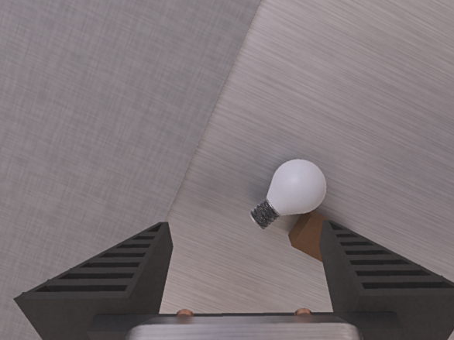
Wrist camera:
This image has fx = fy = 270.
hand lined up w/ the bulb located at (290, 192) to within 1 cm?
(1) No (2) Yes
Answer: 1
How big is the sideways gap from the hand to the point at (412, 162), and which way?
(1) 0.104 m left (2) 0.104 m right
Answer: 2
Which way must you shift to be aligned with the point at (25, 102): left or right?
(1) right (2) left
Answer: 2
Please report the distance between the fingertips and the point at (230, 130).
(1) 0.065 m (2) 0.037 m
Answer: 1
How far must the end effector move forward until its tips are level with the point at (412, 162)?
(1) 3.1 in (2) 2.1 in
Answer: 2
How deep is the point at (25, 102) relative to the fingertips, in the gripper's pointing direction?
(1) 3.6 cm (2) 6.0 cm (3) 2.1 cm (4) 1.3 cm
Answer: 2
